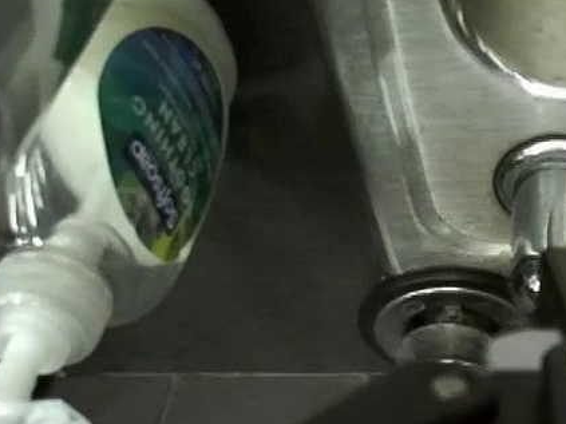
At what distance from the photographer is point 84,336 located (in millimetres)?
260

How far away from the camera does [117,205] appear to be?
10.90 inches

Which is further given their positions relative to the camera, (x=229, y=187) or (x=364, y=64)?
(x=229, y=187)

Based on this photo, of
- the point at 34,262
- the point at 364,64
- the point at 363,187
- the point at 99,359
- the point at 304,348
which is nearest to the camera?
the point at 34,262

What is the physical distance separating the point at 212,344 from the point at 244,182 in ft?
0.370

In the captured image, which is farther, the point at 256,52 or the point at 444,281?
the point at 444,281

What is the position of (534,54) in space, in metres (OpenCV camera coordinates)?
(0.088, -0.055, 0.335)

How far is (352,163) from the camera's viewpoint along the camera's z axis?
374mm

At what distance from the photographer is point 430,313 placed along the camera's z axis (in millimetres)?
410

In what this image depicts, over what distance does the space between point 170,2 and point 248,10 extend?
3.0cm

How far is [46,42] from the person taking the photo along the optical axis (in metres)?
0.200

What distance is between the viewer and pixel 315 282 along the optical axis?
16.86 inches

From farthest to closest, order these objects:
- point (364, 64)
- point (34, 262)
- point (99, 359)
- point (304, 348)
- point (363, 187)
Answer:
1. point (99, 359)
2. point (304, 348)
3. point (363, 187)
4. point (364, 64)
5. point (34, 262)

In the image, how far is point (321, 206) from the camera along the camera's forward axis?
0.394m

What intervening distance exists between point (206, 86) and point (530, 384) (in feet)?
0.703

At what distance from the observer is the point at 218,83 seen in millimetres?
332

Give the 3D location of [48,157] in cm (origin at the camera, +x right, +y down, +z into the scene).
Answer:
(-6.2, -1.5, 27.5)

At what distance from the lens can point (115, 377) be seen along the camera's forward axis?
1.670 feet

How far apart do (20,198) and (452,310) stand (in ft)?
0.661

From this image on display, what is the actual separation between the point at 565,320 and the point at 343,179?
245mm

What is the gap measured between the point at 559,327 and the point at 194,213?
7.61 inches

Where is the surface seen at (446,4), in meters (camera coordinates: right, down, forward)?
(0.053, -0.068, 0.315)

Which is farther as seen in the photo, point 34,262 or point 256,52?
point 256,52
